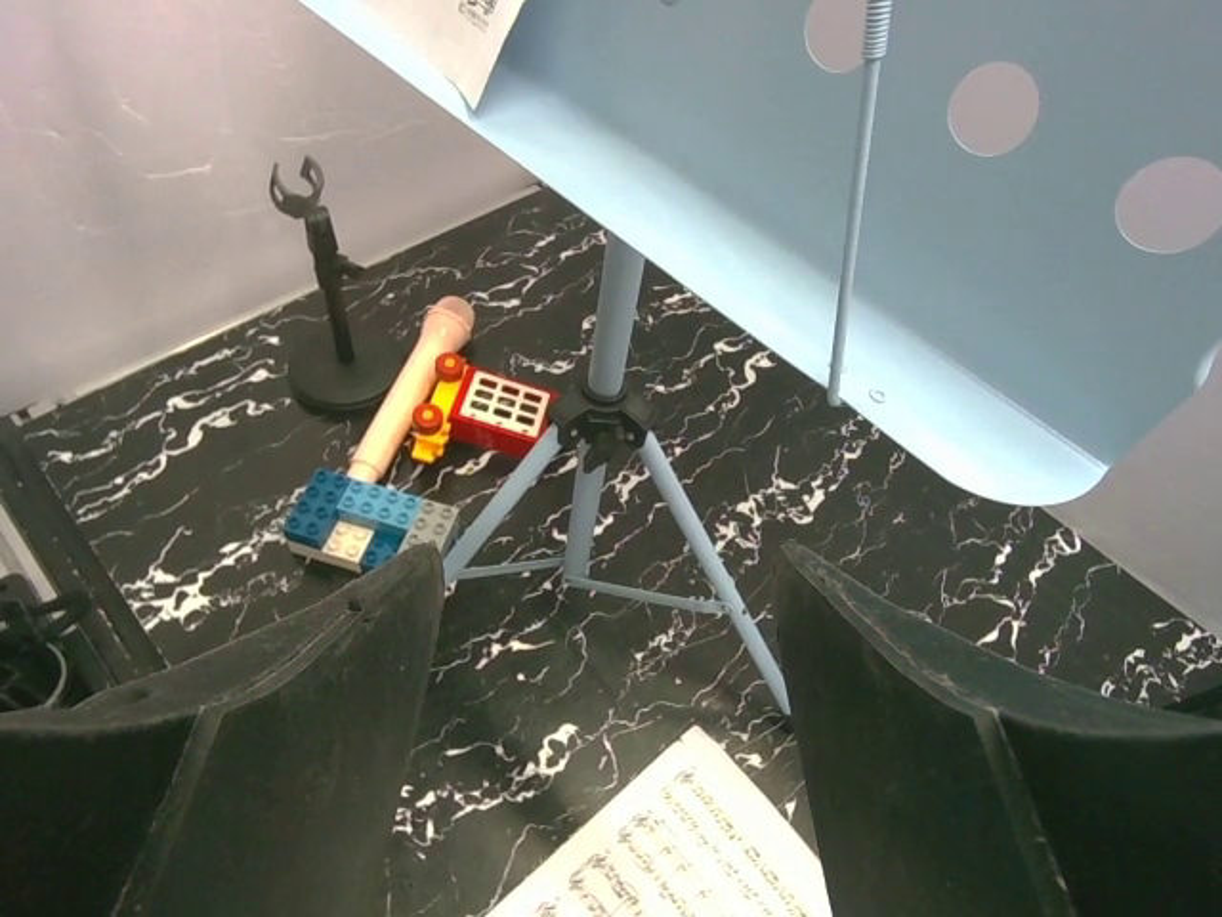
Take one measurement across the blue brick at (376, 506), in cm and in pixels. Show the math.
Physical size ≈ 6.3 cm
Edges: (343, 496), (414, 518)
Apparent size = √((414 − 343)² + (518 − 496)²) = 74 px
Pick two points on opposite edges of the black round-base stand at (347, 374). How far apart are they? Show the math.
Physical size ≈ 10.5 cm
Edges: (289, 361), (391, 385)
Apparent size = √((391 − 289)² + (385 − 361)²) = 105 px
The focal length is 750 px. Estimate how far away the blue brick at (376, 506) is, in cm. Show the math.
Distance = focal length × physical size / apparent size = 750 × 6.3 / 74 = 63.9 cm
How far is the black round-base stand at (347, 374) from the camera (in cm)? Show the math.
Distance = focal length × physical size / apparent size = 750 × 10.5 / 105 = 75.0 cm
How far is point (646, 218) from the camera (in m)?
0.23
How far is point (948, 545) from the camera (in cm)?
71.4
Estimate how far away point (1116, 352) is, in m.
0.18
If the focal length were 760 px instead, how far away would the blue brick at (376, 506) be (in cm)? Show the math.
Distance = focal length × physical size / apparent size = 760 × 6.3 / 74 = 64.7 cm
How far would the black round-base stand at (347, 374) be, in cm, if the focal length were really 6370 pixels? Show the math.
Distance = focal length × physical size / apparent size = 6370 × 10.5 / 105 = 637.0 cm
